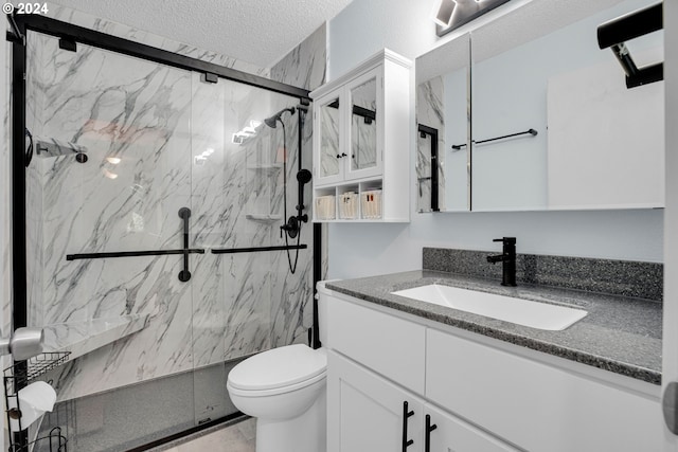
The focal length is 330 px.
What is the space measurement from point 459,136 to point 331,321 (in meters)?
0.96

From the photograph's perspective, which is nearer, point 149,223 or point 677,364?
point 677,364

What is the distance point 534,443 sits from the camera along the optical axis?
0.68 meters

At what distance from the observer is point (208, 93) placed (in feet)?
6.94

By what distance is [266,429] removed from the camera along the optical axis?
1535mm

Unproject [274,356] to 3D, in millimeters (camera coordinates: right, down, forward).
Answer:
(-335, 681, 1739)

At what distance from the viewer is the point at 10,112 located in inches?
60.0

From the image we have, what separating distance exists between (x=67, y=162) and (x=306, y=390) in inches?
76.2

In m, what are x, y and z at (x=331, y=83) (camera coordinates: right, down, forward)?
(-0.05, -0.82, 1.90)

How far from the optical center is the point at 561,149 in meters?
1.14

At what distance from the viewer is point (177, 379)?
7.39 ft

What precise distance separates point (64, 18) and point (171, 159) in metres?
1.17

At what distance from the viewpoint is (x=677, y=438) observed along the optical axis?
304 millimetres

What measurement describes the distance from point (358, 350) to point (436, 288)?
1.36 ft

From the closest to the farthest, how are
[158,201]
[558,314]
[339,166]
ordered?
[558,314] → [339,166] → [158,201]

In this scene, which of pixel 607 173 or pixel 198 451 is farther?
pixel 198 451

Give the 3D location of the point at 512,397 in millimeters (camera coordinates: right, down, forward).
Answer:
(375, 372, 721)

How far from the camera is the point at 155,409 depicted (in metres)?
2.02

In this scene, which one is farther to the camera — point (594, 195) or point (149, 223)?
point (149, 223)

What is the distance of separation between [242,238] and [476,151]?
1575mm

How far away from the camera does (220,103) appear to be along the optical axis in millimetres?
2152

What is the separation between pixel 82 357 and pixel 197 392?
2.47 ft

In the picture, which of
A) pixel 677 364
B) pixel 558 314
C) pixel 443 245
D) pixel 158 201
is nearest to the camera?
pixel 677 364
